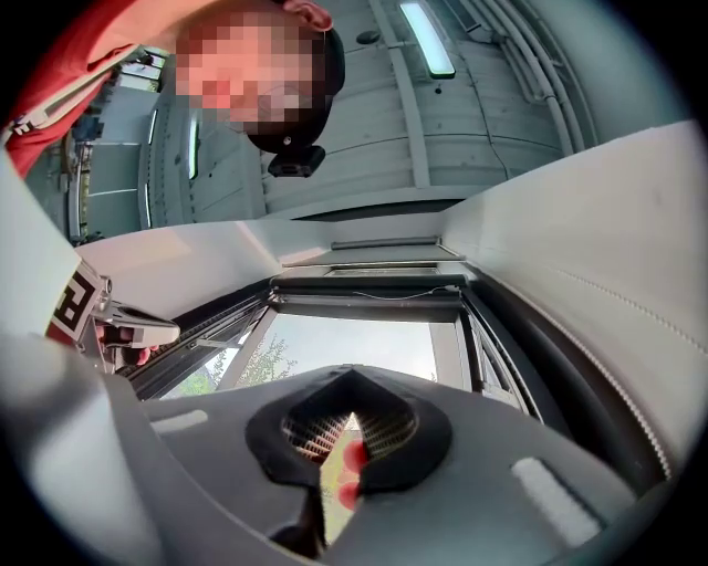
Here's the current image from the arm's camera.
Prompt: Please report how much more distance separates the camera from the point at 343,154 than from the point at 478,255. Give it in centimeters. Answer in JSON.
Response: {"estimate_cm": 87.6}

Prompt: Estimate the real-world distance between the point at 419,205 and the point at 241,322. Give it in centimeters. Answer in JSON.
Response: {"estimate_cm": 126.5}

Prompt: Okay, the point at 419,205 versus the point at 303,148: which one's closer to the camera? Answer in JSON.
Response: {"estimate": "point at 303,148"}

